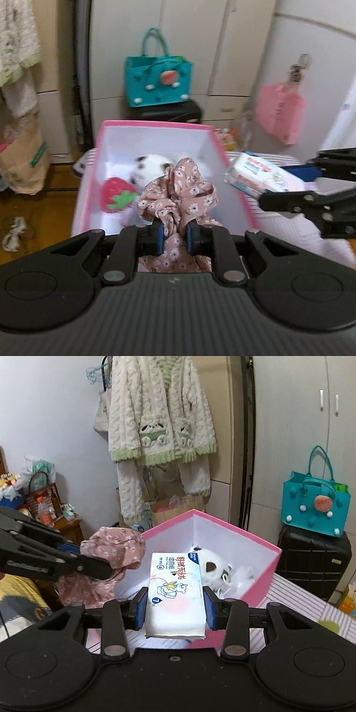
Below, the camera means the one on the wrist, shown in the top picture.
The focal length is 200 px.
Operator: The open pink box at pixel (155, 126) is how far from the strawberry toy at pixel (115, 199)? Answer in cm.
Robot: Approximately 14.8 centimeters
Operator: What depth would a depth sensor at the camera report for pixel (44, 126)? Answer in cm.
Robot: Approximately 100.8 centimeters
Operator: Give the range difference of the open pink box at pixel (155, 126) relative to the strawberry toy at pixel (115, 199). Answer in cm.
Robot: Approximately 4.8 centimeters
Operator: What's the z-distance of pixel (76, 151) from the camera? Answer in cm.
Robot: Approximately 126.0 centimeters
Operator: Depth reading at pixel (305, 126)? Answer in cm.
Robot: Approximately 89.9 centimeters
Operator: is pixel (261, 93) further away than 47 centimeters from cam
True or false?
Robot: True
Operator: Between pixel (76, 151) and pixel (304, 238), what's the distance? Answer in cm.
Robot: Approximately 134.7 centimeters
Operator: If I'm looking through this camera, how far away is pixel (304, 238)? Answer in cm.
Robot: Approximately 36.1 centimeters
